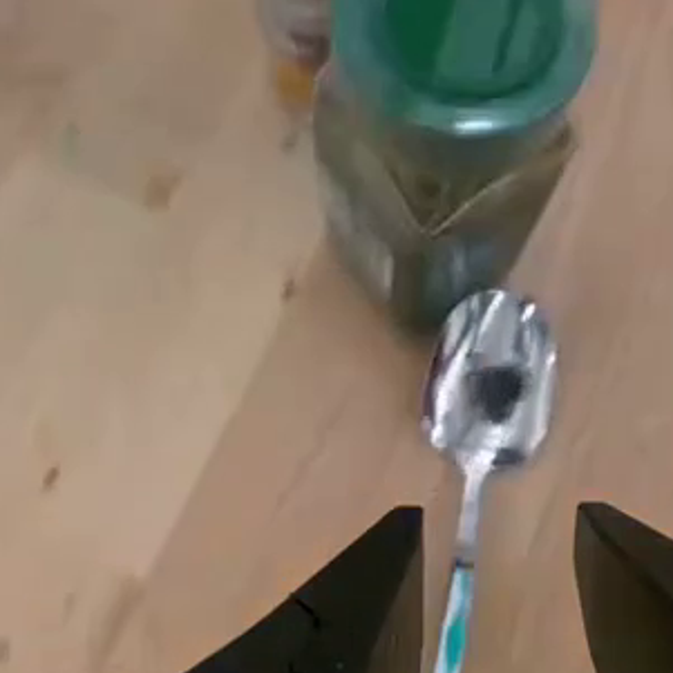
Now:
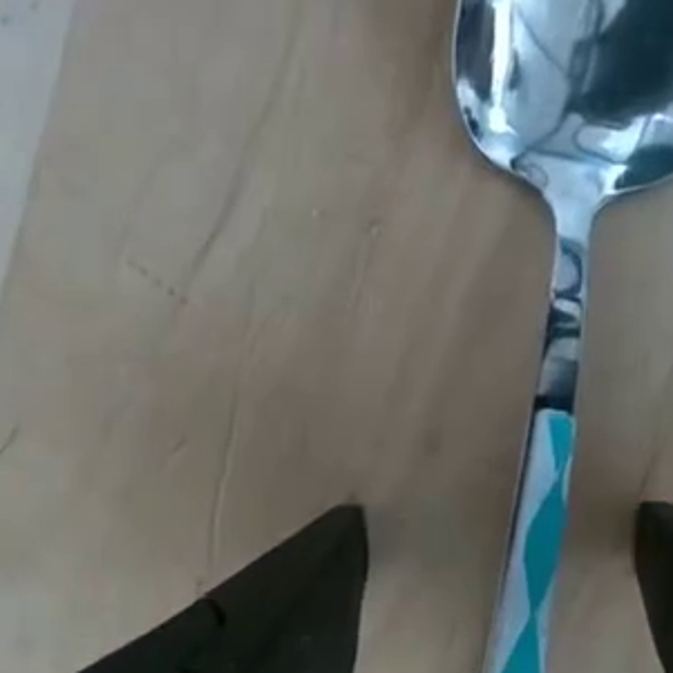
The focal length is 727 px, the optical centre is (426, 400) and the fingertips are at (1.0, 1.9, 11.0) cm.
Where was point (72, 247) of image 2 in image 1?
[229, 477]
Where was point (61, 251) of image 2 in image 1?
[223, 478]
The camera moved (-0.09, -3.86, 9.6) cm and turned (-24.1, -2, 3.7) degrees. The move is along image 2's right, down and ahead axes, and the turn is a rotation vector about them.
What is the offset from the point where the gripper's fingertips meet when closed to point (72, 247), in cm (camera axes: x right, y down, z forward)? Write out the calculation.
Same point in image 1: (229, 477)
Lens distortion: small
Without the rotation = (229, 477) rotated by (24.1, 2, -3.7) degrees = (244, 177)
Parallax in x = 244 - 72 = 172 px
Pixels from centre = 244 - 426 = -182 px
Depth = (focal length * move right - pixels from centre * move ahead) / parallax = (727 * (-0.09) - (-182) * 9.6) / 172 = (-65.43 - (-1747.2)) / 172 = 1681.77 / 172 = 9.8 cm
Right of the camera = (x - centre x) * depth / focal length = (72 - 426) * 9.8 / 727 = -4.8 cm
Down from the camera = (y - centre y) * depth / focal length = (247 - 400) * 9.8 / 727 = -2.1 cm
Offset = (right, down, depth) - fingertips = (-4.8, -2.1, 9.8) - (1.0, 1.9, 11.0) = (-5.8, -4.0, -1.2) cm
Between the fingers? no
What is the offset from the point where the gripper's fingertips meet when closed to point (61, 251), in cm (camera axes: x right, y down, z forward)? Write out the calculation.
Same point in image 1: (223, 478)
Lens distortion: small
Without the rotation = (223, 478) rotated by (24.1, 2, -3.7) degrees = (238, 178)
Parallax in x = 238 - 61 = 177 px
Pixels from centre = 238 - 426 = -188 px
Depth = (focal length * move right - pixels from centre * move ahead) / parallax = (727 * (-0.09) - (-188) * 9.6) / 177 = (-65.43 - (-1804.8)) / 177 = 1739.37 / 177 = 9.8 cm
Right of the camera = (x - centre x) * depth / focal length = (61 - 426) * 9.8 / 727 = -4.9 cm
Down from the camera = (y - centre y) * depth / focal length = (251 - 400) * 9.8 / 727 = -2.0 cm
Offset = (right, down, depth) - fingertips = (-4.9, -2.0, 9.8) - (1.0, 1.9, 11.0) = (-5.9, -3.9, -1.2) cm
Between the fingers? no
